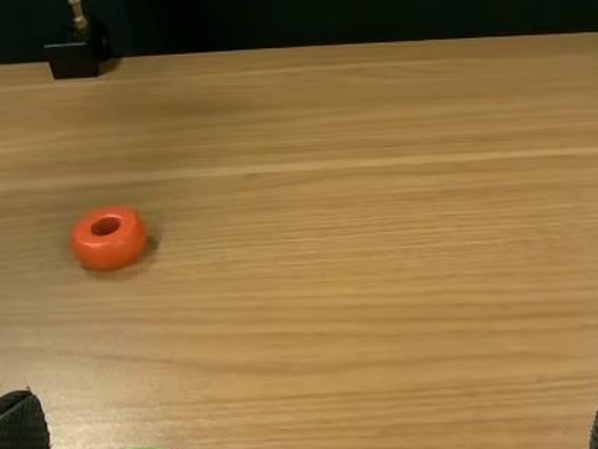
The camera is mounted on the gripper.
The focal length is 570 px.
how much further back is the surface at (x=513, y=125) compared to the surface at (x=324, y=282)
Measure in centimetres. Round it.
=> Estimated 12 cm.
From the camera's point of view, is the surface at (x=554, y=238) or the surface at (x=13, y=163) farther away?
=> I think the surface at (x=13, y=163).
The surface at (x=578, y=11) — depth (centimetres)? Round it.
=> The depth is 66 cm.
